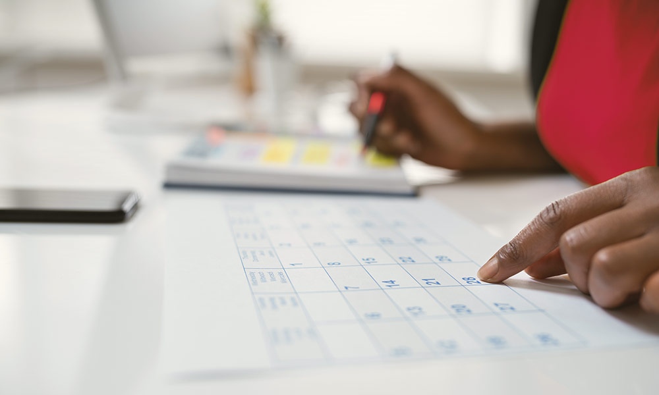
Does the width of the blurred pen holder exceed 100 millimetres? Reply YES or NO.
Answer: NO
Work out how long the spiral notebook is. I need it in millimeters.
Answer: Around 195 millimetres long.
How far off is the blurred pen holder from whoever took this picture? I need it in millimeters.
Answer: About 1023 millimetres from the camera.
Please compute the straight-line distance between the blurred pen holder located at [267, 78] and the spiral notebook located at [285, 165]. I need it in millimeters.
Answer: approx 346 millimetres
